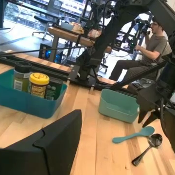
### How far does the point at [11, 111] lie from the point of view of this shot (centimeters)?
46.1 centimeters

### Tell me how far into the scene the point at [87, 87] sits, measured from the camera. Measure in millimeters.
717 millimeters

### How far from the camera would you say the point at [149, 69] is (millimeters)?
664 millimeters

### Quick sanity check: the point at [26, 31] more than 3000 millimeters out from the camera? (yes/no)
Yes

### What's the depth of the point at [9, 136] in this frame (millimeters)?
383 millimeters

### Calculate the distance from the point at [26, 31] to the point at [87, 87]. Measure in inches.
165.5 inches

